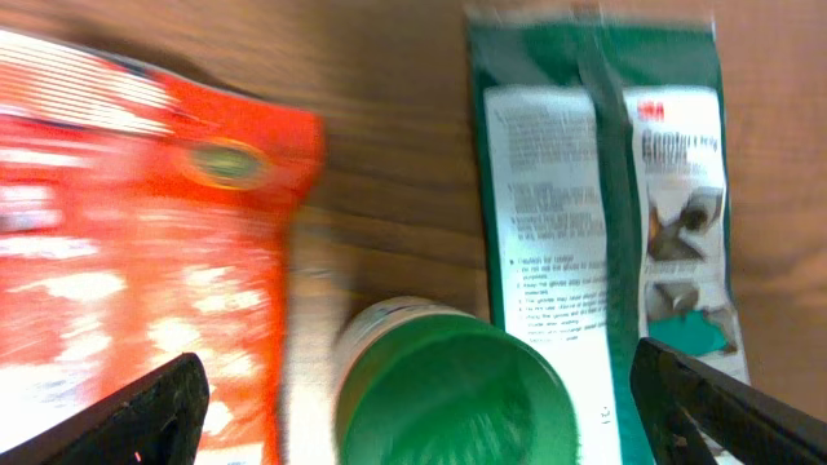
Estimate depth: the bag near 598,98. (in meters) 0.203 metres
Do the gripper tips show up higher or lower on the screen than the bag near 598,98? lower
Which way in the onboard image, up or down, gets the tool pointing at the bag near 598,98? up
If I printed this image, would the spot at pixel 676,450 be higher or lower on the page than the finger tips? lower
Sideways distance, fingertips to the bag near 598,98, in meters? 0.091 metres to the right
